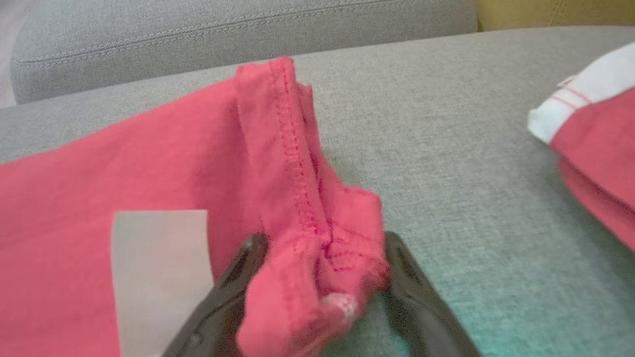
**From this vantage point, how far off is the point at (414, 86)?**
Looks like 7in.

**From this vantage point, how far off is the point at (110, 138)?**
Looks like 4in.

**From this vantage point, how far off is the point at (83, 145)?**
Looks like 4in.

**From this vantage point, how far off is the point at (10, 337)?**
Looks like 3in.

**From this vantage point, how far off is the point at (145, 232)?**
Looks like 3in.

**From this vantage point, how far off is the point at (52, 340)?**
Looks like 3in.

